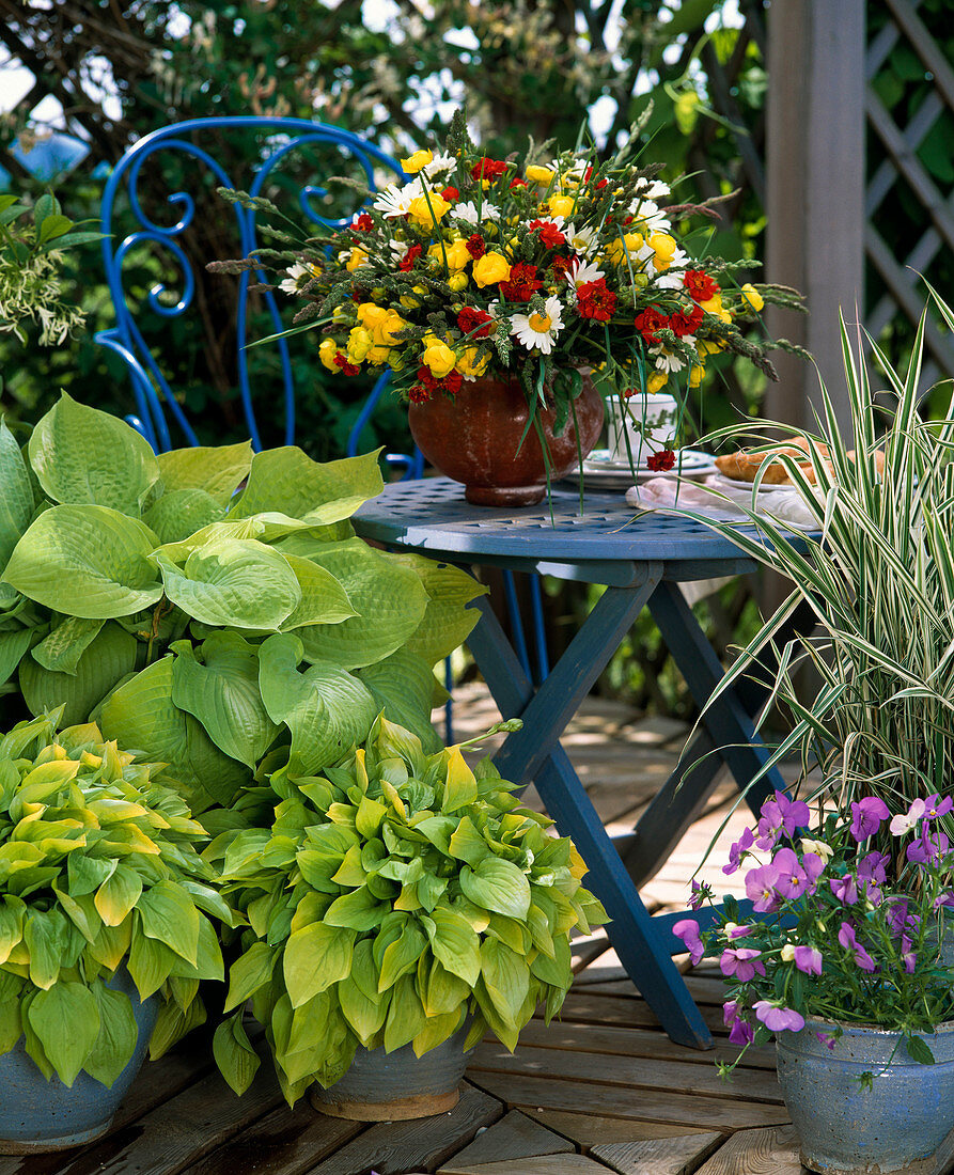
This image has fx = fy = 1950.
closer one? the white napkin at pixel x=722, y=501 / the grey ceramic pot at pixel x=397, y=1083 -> The grey ceramic pot is in front.
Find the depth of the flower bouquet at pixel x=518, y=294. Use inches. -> It's 65 in away.
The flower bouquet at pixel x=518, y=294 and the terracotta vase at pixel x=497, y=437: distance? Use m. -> The distance is about 0.18 m.
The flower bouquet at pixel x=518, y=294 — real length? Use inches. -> I'd guess 20 in.
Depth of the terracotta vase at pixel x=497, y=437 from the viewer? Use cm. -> Estimated at 179 cm.
